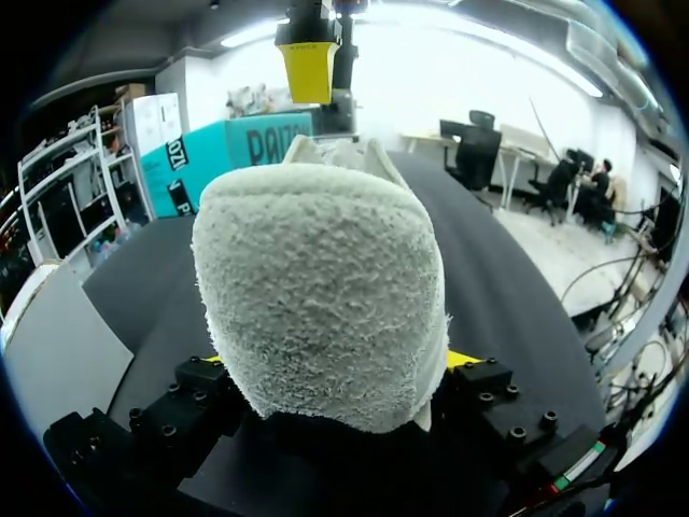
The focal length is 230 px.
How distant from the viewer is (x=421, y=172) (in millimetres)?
518

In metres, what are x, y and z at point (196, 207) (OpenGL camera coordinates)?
(-0.286, 0.110, -0.357)

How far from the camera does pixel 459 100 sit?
2.139 meters

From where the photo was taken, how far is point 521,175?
2428mm

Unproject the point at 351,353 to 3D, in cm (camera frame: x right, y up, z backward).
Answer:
(0.1, -2.1, -5.2)

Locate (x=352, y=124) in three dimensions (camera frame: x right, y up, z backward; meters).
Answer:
(0.073, 1.665, -2.326)

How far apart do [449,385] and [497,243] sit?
0.226 m

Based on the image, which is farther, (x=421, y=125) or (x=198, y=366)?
(x=421, y=125)

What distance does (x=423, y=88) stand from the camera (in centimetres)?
213.1

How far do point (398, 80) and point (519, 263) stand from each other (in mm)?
3043

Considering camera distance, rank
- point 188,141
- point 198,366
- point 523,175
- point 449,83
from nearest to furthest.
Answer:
1. point 198,366
2. point 188,141
3. point 449,83
4. point 523,175

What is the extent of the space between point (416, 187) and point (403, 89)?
2.785 m

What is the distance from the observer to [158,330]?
14.3cm

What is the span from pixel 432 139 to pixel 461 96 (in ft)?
3.325

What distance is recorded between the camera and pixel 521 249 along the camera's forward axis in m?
0.222

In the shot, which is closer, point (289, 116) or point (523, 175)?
point (289, 116)

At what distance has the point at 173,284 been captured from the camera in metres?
0.194

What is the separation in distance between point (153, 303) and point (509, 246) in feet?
1.348

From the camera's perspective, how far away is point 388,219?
4.6 cm

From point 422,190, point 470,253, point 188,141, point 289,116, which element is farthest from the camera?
point 289,116

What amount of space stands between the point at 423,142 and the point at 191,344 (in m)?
2.850

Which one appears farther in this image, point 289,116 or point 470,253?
point 289,116

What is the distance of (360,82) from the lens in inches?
85.82
